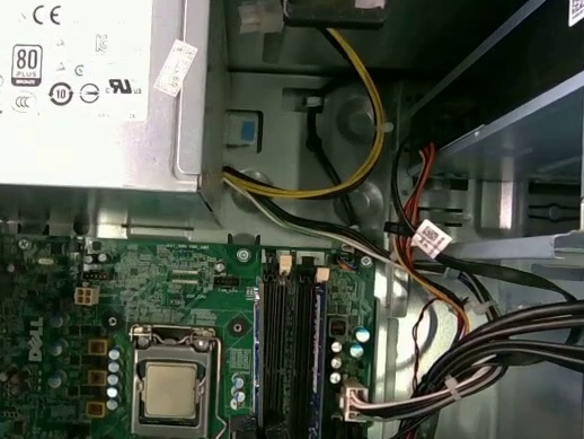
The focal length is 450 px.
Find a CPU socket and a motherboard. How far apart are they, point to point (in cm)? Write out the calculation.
CPU socket: pixel (173, 366), depth ~ 26.1 cm
Motherboard: pixel (125, 350), depth ~ 26.5 cm
Offset in the image plane ~ 3.0 cm
Depth offset = 26.5 - 26.1 = 0.4 cm
Distance = sqrt(offset in the image plane**2 + depth offset**2) = sqrt(3.0**2 + 0.4**2) = 3.0 cm
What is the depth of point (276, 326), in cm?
26.0
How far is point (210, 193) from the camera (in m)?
0.165
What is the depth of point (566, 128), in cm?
16.4
